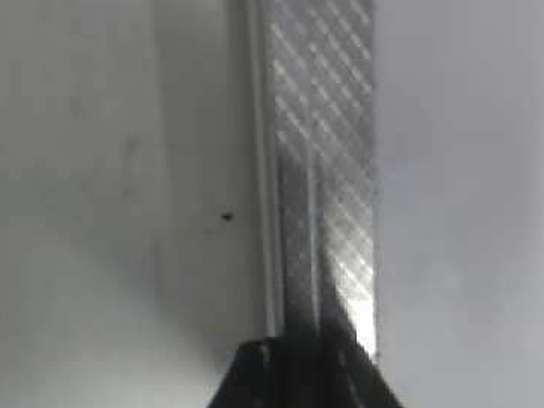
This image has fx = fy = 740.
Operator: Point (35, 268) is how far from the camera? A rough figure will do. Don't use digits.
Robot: eleven centimetres
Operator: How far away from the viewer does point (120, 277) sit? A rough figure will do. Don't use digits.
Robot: eleven centimetres
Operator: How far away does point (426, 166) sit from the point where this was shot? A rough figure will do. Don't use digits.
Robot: eleven centimetres
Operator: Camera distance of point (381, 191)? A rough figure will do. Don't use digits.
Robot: eleven centimetres
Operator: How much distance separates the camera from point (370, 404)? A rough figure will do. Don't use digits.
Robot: ten centimetres
